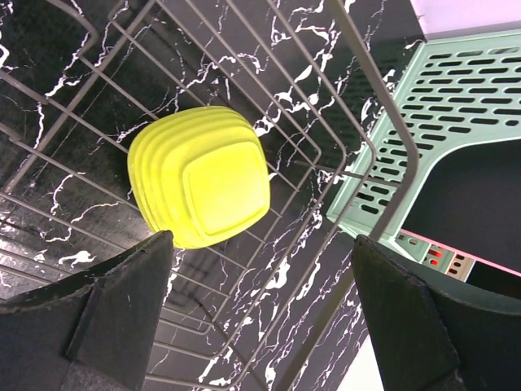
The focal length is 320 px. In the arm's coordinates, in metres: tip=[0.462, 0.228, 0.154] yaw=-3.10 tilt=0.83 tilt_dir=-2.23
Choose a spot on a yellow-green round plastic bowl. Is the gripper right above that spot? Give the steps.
Yellow-green round plastic bowl: pixel (198, 170)
Going straight down, the gripper lands at: (200, 206)
Offset right in the image ≈ 0.000 m
Offset up in the image ≈ 0.023 m
Image right, in the arm's axes = (cos(yaw), sin(yaw)) = (cos(-3.10), sin(-3.10)) = (-0.999, -0.042)
Image up, in the arm's axes = (-sin(yaw), cos(yaw)) = (0.042, -0.999)
Move = offset right · image right + offset up · image up = 0.000 · (-0.999, -0.042) + 0.023 · (0.042, -0.999) = (0.001, -0.023) m
New position = tip + move = (0.462, 0.228) + (0.001, -0.023) = (0.463, 0.205) m
Distance to move = √(0.001² + (-0.023)²) = 0.023 m
Lined up (within 0.02 m)? 0.023 ≥ 0.02, so no
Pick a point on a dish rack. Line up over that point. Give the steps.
Dish rack: pixel (350, 32)
Going straight down, the gripper lands at: (200, 206)
Offset right in the image ≈ 0.081 m
Offset up in the image ≈ 0.102 m
Image right, in the arm's axes = (cos(yaw), sin(yaw)) = (cos(-3.10), sin(-3.10)) = (-0.999, -0.042)
Image up, in the arm's axes = (-sin(yaw), cos(yaw)) = (0.042, -0.999)
Move = offset right · image right + offset up · image up = 0.081 · (-0.999, -0.042) + 0.102 · (0.042, -0.999) = (-0.077, -0.105) m
New position = tip + move = (0.462, 0.228) + (-0.077, -0.105) = (0.385, 0.123) m
Distance to move = √((-0.077)² + (-0.105)²) = 0.130 m
Lined up already (within 0.02 m)? 0.130 ≥ 0.02, so no
